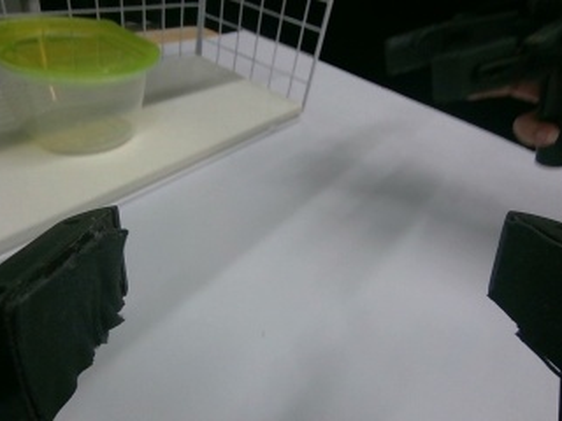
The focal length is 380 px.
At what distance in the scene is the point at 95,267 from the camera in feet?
0.246

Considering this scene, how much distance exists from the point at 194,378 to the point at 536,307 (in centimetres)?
14.2

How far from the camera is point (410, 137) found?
43.2cm

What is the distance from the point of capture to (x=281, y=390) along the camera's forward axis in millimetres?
177

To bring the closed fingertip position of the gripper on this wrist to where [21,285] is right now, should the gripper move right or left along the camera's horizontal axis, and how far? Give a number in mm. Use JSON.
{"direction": "left", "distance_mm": 47}

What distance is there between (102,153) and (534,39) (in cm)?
26.3

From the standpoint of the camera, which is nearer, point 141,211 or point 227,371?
point 227,371

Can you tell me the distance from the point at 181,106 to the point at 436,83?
224 mm

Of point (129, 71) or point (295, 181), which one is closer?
point (129, 71)

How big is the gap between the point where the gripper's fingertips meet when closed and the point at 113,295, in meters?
0.055

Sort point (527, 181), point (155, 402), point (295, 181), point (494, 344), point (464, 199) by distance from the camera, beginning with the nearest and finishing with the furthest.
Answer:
1. point (155, 402)
2. point (494, 344)
3. point (295, 181)
4. point (464, 199)
5. point (527, 181)

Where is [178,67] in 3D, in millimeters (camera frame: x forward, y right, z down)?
(407, -111, -154)

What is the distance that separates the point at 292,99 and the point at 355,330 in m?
0.303

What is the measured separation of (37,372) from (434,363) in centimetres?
19.9

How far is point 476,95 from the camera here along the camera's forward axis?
20.2 cm

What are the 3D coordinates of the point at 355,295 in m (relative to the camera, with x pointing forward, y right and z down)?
(0.232, 0.045, 0.052)

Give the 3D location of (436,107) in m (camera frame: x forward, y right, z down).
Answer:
(0.570, 0.231, -0.153)

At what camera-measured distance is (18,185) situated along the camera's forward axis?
0.221 m

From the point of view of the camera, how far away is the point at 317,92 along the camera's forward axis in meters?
0.483

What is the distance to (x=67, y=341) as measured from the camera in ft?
0.220

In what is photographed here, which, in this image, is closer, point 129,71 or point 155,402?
point 155,402

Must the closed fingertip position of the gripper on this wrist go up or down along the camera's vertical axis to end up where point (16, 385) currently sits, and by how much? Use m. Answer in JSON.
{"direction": "down", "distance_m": 0.019}

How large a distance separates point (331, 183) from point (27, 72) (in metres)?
0.223

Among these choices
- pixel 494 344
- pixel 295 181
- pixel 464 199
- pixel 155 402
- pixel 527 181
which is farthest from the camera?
pixel 527 181

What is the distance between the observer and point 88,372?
163mm

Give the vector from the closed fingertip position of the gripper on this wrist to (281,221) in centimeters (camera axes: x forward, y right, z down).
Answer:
(15.7, -0.6, 0.1)

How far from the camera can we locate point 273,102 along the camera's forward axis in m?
0.393
